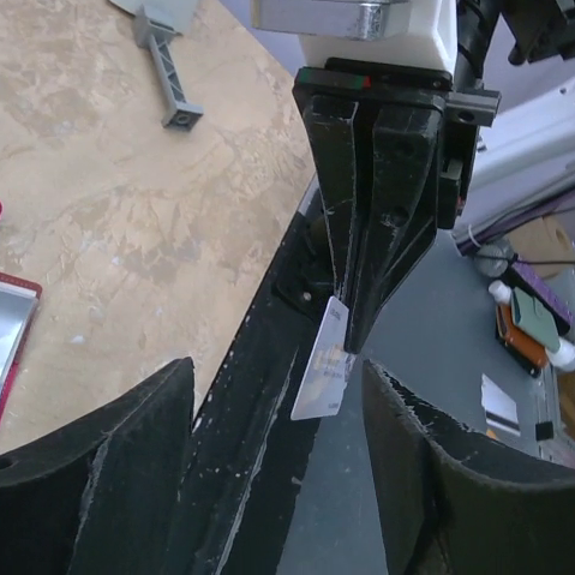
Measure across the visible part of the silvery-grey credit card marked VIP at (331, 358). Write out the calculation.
Actual size ≈ 5.5 cm
Endpoints: (312, 418), (348, 310)
Apparent size = √((348 - 312)² + (418 - 310)²) = 114 px
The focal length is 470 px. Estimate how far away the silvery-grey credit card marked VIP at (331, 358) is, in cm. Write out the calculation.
Distance = focal length · actual size / apparent size = 470 · 5.5 / 114 = 22.7 cm
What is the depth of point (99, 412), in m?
0.10
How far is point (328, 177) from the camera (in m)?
0.20
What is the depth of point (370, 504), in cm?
44.8
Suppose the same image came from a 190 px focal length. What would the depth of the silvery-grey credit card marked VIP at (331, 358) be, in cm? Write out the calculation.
Distance = focal length · actual size / apparent size = 190 · 5.5 / 114 = 9.2 cm
